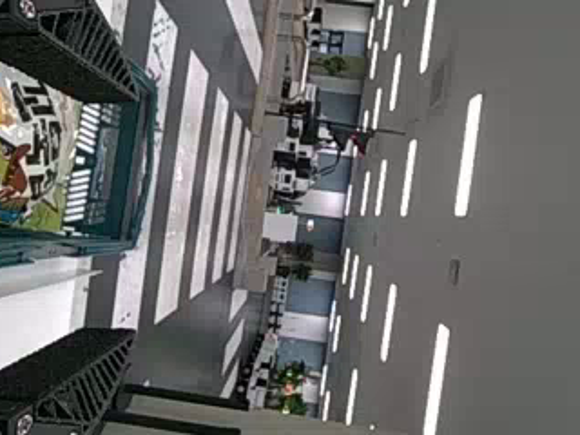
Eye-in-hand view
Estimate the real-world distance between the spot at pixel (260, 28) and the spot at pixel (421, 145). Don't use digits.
Ten feet.

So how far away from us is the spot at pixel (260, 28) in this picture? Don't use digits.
Twenty feet.

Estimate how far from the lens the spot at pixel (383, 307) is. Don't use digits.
Twenty-three feet.

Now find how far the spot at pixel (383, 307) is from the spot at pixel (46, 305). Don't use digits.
Twenty-three feet.

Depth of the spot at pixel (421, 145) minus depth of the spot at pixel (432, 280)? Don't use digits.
Five feet.

